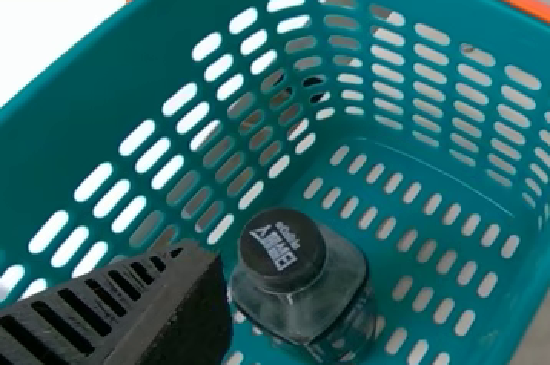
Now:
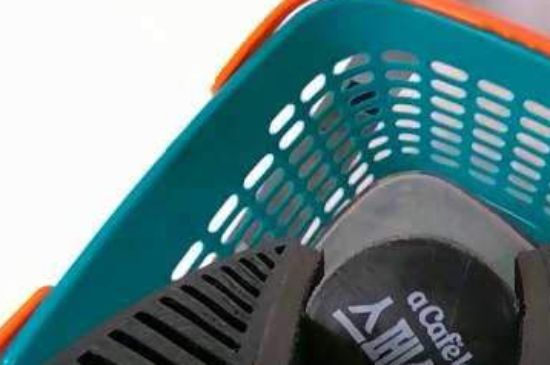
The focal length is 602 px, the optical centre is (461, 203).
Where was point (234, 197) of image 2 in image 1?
[151, 122]
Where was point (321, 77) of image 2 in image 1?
[253, 11]
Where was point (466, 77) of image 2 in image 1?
[403, 21]
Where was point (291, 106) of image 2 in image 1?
[217, 35]
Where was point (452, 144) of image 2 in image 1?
[394, 102]
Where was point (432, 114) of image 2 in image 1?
[373, 66]
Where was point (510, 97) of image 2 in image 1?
[447, 41]
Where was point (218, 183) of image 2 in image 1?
[132, 101]
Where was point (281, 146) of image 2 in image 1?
[207, 77]
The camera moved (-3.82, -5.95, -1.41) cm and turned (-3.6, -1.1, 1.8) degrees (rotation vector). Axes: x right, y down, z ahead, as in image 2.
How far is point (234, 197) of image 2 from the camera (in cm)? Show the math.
In image 1: (151, 122)
Lens distortion: small
With the camera's turn undone = (151, 122) rotated by (3.6, 1.1, -1.8) degrees = (160, 94)
Shift in y = 94 − 197 = -103 px
Pixels from centre = 94 − 203 = -109 px
Depth = (focal length × move down − pixels from centre × move ahead) ÷ shift = (602 × (-5.95) − (-109) × (-1.41)) ÷ (-103) = (-3581.9 − 153.69) ÷ (-103) = -3735.59 ÷ (-103) = 36.3 cm
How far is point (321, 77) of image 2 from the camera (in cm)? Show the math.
In image 1: (253, 11)
Lens distortion: small
With the camera's turn undone = (253, 11) rotated by (3.6, 1.1, -1.8) degrees = (255, -24)
Shift in y = -24 − 77 = -101 px
Pixels from centre = -24 − 203 = -227 px
Depth = (focal length × move down − pixels from centre × move ahead) ÷ shift = (602 × (-5.95) − (-227) × (-1.41)) ÷ (-101) = (-3581.9 − 320.07) ÷ (-101) = -3901.97 ÷ (-101) = 38.6 cm
